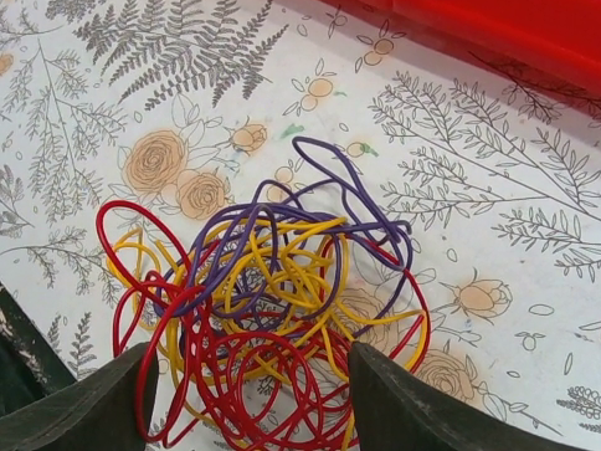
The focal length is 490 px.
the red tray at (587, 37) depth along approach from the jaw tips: 10 cm
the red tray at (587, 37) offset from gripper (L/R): Right: 12 cm
